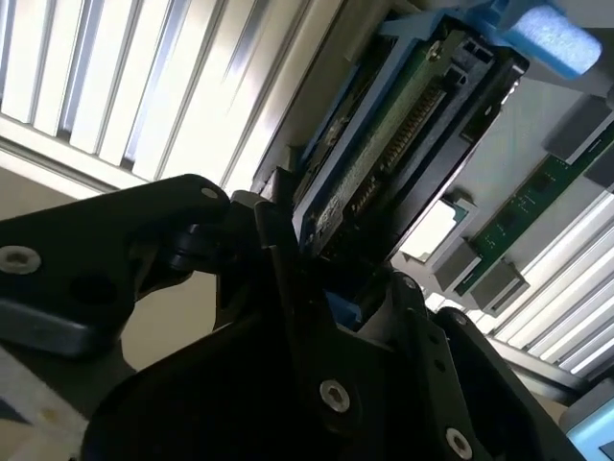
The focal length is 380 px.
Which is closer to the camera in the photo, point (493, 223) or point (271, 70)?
point (271, 70)

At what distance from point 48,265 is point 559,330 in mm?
376

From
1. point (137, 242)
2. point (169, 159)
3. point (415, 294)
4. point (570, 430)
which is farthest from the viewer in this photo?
point (570, 430)

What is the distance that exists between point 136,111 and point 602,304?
0.380 meters

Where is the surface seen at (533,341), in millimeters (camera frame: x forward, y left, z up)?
(331, -201, -99)

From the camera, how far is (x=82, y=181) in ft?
0.871

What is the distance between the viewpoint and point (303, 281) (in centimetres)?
9.2

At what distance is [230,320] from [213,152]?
0.174 meters

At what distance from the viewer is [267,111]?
0.770 feet

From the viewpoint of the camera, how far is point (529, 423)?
8.2cm

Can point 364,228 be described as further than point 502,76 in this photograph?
Yes

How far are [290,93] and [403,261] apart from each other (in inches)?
5.47

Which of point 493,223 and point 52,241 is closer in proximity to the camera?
point 52,241

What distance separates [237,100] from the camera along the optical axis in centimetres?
23.2

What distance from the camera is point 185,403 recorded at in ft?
0.200

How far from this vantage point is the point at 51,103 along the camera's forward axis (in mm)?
236

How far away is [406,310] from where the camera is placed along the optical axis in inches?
4.11

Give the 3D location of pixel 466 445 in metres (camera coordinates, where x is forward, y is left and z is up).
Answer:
(0.068, -0.029, -0.039)

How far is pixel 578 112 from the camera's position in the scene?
219mm

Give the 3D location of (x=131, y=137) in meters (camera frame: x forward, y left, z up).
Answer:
(0.247, 0.113, 0.059)

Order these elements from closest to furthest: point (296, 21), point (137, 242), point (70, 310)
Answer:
1. point (70, 310)
2. point (137, 242)
3. point (296, 21)

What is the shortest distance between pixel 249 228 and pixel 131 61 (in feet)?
0.559

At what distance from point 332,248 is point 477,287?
21.9cm
